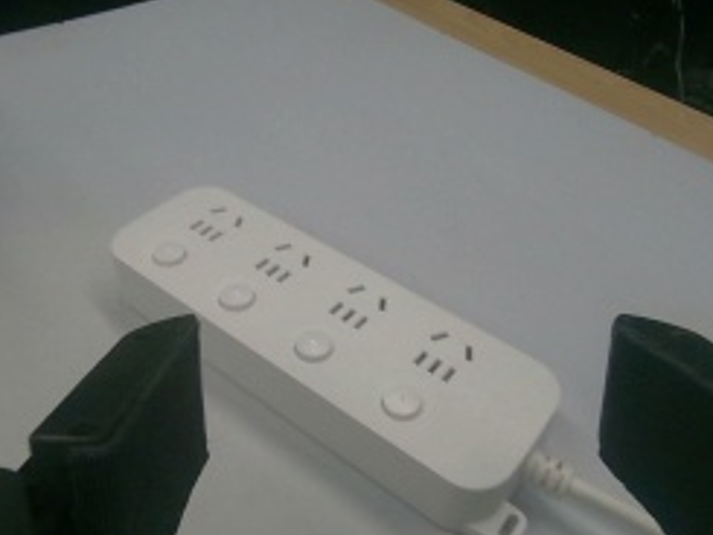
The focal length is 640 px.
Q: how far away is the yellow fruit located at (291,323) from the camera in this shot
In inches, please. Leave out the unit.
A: not in frame
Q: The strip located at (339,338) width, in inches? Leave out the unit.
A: 2.9
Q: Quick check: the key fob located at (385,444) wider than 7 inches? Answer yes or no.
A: no key fob in view
